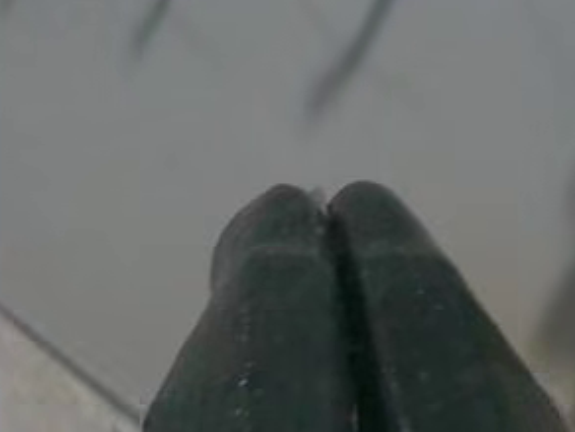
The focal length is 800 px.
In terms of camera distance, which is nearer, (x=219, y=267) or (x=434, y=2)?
(x=219, y=267)

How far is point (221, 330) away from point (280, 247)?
12 mm

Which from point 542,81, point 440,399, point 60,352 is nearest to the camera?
point 440,399

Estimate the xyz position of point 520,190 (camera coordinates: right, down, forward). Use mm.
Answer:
(44, -5, 153)

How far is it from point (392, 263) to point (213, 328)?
1.8 cm

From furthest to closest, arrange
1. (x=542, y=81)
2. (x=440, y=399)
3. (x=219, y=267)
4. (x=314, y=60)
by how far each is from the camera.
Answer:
1. (x=314, y=60)
2. (x=542, y=81)
3. (x=219, y=267)
4. (x=440, y=399)

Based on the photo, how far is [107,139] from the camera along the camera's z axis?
0.235 m

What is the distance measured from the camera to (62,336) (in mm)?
278

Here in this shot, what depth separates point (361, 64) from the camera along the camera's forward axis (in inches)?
6.74

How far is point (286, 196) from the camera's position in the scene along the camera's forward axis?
0.091 meters

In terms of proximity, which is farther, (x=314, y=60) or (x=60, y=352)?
(x=60, y=352)

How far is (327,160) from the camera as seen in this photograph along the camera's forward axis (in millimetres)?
183

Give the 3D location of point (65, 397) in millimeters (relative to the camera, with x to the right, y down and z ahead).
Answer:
(-79, 64, 287)

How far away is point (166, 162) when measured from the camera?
8.64 inches

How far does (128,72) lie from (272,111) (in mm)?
53

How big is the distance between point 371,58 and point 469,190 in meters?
0.035

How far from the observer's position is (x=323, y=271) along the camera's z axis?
0.076 meters

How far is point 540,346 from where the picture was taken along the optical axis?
15.8 cm

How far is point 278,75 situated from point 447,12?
0.047 metres

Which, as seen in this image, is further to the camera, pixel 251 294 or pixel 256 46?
pixel 256 46

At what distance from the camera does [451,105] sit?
15.9cm

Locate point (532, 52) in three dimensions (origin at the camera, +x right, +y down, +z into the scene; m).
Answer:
(0.044, -0.030, 0.146)

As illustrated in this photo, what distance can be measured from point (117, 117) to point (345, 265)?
0.164 metres
